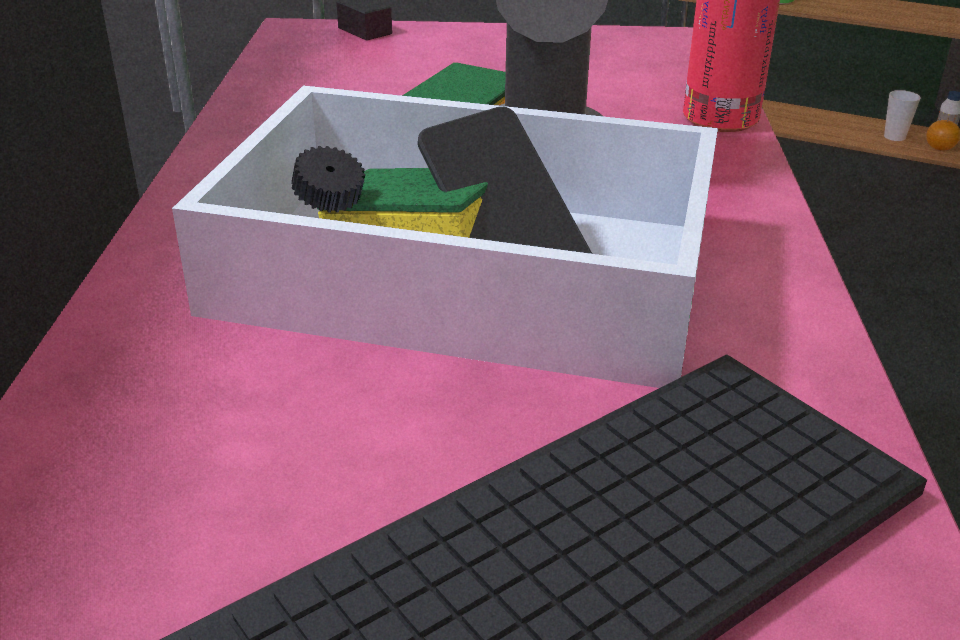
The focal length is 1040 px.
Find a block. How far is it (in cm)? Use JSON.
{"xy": [364, 18], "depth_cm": 105.7}
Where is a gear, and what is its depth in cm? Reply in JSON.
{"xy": [327, 179], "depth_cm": 64.5}
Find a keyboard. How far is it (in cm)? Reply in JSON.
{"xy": [605, 530], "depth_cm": 47.4}
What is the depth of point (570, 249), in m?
0.65
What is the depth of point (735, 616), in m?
0.44
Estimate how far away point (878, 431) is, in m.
0.56
